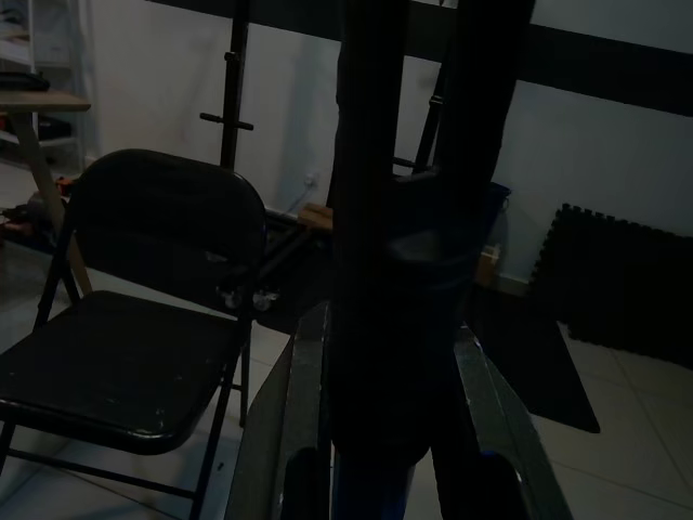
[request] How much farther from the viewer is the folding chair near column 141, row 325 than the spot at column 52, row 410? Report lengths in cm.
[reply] About 17.8 centimetres
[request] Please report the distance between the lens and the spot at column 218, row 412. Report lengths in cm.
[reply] About 91.3 centimetres
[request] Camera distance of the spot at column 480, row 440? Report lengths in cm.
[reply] About 6.6 centimetres
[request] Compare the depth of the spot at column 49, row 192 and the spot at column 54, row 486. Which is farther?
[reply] The spot at column 49, row 192
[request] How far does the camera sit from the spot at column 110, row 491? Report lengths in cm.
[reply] About 103.1 centimetres
